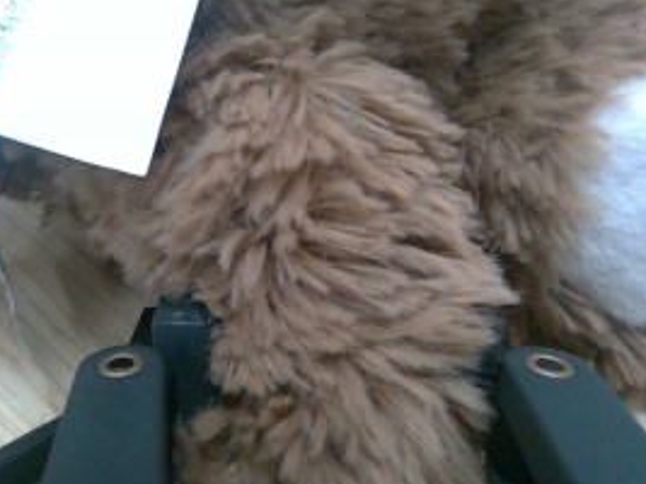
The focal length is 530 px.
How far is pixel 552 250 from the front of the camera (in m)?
0.105

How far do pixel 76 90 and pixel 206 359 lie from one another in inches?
2.07

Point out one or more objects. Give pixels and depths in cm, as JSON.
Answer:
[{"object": "white printed tag", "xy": [47, 42], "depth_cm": 8.8}, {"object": "brown plush limb", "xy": [327, 223], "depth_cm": 7.7}]

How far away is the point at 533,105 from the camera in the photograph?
0.092 m

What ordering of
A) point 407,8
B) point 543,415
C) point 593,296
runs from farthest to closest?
point 593,296 → point 407,8 → point 543,415

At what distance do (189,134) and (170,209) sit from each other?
12 mm

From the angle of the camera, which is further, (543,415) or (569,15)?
(569,15)

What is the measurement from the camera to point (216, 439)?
72mm

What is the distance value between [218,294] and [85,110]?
0.137 ft

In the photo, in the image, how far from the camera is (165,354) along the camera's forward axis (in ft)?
0.242

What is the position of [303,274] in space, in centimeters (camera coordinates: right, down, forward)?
(-0.3, 0.5, 7.5)

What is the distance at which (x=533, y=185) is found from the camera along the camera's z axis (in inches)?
4.22

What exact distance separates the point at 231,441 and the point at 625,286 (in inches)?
3.32

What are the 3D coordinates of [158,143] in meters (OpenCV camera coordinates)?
(-0.026, -0.015, 0.080)

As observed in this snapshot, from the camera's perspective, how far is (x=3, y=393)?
130 millimetres

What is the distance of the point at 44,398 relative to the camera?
128 mm

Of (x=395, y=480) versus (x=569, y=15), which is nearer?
(x=395, y=480)

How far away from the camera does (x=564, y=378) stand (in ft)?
0.237
